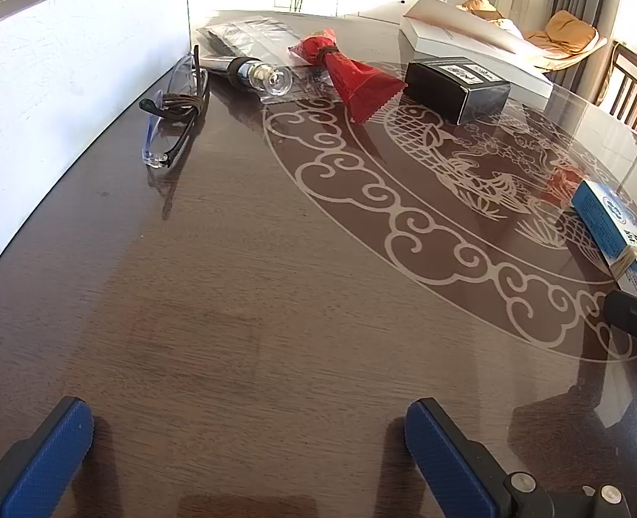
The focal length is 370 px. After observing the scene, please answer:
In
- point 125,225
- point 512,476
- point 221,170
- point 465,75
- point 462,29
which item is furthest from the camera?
point 462,29

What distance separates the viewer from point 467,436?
117mm

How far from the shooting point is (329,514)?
3.70 inches

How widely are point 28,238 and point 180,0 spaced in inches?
10.17

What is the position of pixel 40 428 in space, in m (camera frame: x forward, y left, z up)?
(0.070, 0.071, -0.044)

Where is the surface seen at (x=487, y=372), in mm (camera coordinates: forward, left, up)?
(135, -70, -43)

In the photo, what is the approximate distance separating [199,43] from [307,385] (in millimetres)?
374

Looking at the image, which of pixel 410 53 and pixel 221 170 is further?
pixel 410 53

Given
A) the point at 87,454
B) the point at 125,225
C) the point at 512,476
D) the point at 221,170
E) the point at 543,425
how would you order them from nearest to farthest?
the point at 512,476
the point at 87,454
the point at 543,425
the point at 125,225
the point at 221,170

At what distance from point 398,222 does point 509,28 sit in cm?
196.9

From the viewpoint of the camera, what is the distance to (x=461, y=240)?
0.597 feet

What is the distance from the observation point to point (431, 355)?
13.6 cm

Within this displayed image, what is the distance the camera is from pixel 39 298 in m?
0.124

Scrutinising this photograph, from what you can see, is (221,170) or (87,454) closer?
(87,454)

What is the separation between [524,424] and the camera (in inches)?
4.81

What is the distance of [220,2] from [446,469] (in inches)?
120.09

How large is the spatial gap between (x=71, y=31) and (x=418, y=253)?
0.215 metres

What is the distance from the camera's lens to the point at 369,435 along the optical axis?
11.3 cm

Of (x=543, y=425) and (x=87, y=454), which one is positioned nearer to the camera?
(x=87, y=454)

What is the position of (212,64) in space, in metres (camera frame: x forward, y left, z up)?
(0.264, 0.077, 0.159)

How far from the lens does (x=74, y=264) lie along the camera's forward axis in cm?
13.8

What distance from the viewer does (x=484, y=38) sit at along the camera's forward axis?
456mm
